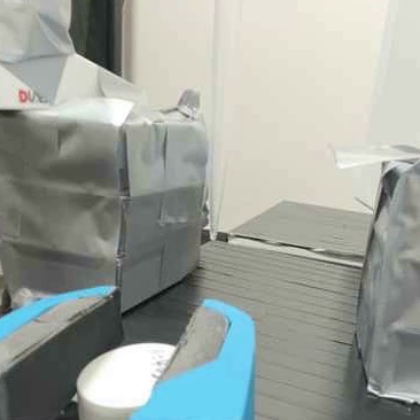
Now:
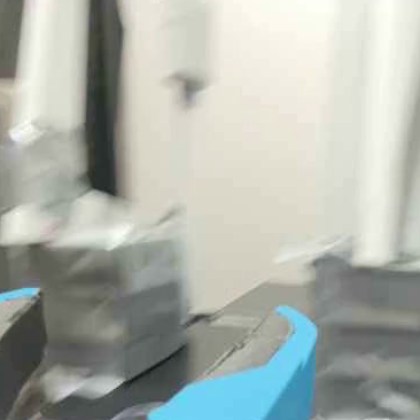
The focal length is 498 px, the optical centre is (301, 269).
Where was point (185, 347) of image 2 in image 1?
[199, 269]
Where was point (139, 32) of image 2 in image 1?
out of view
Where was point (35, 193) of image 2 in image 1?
[6, 40]
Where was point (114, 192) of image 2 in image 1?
hidden
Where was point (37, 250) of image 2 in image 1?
[9, 123]
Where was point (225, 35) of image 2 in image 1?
out of view
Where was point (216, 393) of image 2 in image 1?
on the gripper
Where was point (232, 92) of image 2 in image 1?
out of view
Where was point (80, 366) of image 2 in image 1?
[67, 284]
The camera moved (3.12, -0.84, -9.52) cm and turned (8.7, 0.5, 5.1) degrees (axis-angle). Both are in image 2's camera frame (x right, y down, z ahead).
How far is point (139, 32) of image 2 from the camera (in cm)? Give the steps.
In image 1: out of view, so can't triangulate
Estimated depth ≈ 117.3 cm
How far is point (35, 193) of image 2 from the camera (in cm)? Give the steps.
In image 1: (6, 40)
Lens distortion: too large to triangulate
Estimated depth ≈ 37.1 cm
